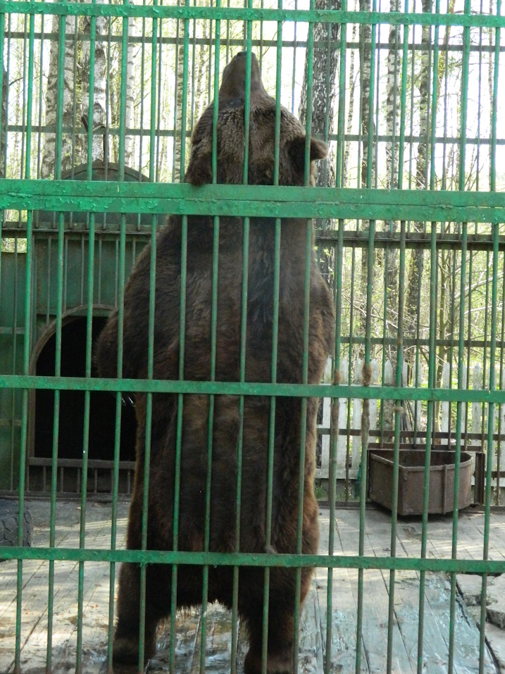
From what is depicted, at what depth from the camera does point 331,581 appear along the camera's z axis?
3902 mm

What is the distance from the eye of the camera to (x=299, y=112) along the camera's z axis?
1156cm

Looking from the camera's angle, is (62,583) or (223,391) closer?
(223,391)

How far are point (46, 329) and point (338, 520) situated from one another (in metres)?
2.98

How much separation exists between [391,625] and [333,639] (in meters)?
1.15

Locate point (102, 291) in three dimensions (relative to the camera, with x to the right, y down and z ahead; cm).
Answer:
(-138, -42, 871)

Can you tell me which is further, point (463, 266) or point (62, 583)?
point (62, 583)

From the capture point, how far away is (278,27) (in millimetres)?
3875

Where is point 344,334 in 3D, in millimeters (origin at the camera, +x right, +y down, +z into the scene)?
(1046, -34, 10871)

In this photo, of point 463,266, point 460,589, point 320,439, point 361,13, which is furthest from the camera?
point 320,439

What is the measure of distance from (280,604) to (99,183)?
200 cm

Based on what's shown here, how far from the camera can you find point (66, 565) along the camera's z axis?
21.0ft

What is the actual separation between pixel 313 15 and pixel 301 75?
35.9ft

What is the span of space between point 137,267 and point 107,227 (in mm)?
4303

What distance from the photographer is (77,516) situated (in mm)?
7921

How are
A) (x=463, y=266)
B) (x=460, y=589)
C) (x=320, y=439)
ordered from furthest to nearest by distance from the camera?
(x=320, y=439), (x=460, y=589), (x=463, y=266)

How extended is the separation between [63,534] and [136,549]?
3184 mm

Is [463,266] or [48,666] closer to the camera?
[48,666]

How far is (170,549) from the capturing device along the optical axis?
4288mm

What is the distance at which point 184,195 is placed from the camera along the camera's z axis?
12.9 feet

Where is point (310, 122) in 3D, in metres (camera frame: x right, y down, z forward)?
(0.24, -0.89, 3.89)

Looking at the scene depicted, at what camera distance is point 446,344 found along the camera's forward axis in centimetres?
883

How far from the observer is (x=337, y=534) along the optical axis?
24.8ft
